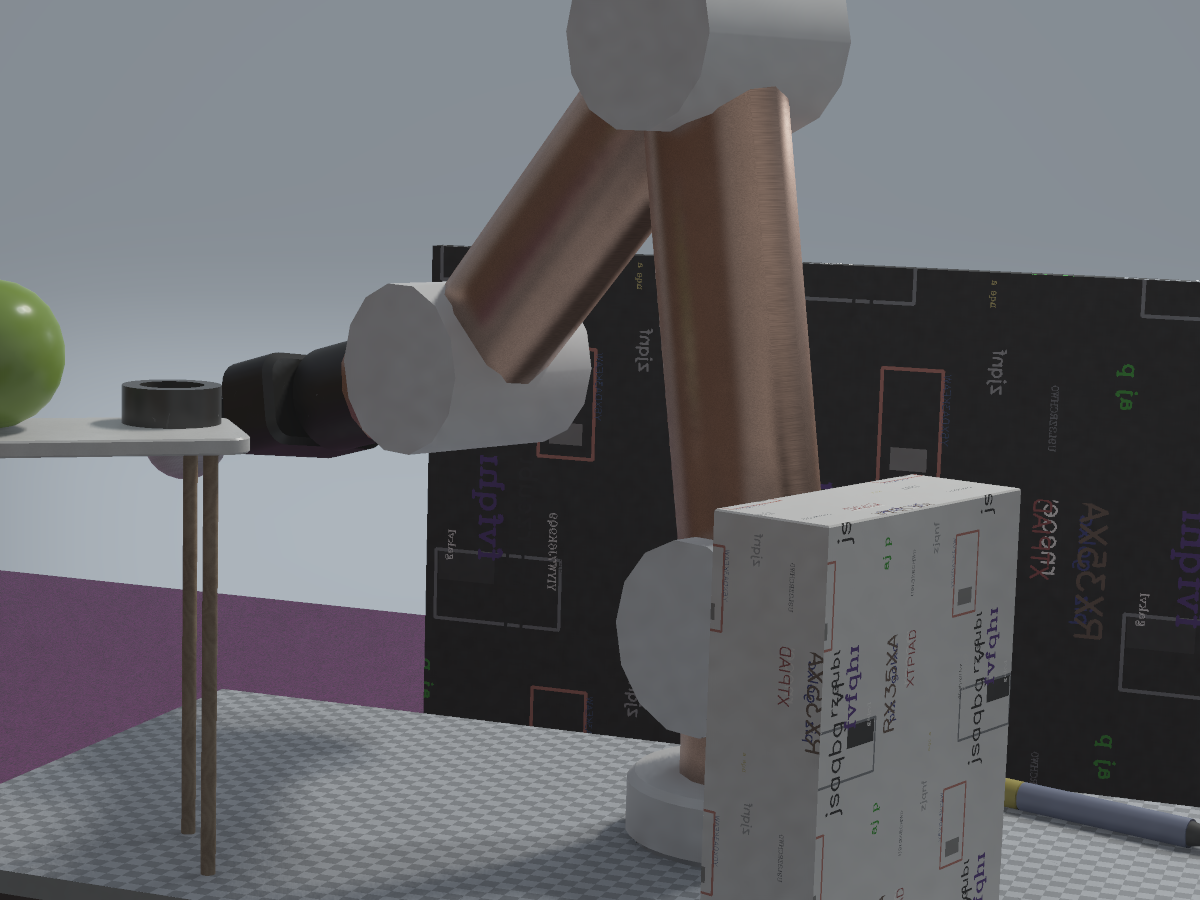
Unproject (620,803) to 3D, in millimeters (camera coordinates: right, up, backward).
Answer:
(11, -194, -1287)

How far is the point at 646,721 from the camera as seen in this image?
5.895 ft

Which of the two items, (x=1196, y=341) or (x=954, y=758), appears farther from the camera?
(x=1196, y=341)

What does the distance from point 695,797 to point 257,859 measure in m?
0.22

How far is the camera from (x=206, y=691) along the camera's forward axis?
1130mm

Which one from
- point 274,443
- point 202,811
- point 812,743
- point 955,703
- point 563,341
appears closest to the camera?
point 812,743

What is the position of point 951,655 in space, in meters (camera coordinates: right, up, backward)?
(0.158, -0.092, -1.049)

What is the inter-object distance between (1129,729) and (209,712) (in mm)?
785

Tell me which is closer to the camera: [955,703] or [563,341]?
[955,703]

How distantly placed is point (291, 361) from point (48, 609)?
16.247 ft

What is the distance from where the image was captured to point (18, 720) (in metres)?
5.07

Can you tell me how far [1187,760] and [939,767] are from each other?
2.186 ft

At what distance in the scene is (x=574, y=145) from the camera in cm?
124.3

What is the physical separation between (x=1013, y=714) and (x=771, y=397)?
602 millimetres

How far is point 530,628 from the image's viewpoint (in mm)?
1821

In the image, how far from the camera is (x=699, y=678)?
46.25 inches

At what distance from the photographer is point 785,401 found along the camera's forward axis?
1.18 metres

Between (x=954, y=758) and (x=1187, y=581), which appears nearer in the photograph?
(x=954, y=758)

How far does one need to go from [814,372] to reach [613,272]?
1.468ft

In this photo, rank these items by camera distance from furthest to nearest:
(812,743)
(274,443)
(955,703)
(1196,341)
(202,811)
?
(1196,341)
(274,443)
(202,811)
(955,703)
(812,743)

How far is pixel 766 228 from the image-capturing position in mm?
1180

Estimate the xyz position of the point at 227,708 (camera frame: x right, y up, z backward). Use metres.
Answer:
(-0.234, -0.162, -1.470)

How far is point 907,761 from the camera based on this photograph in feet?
3.38
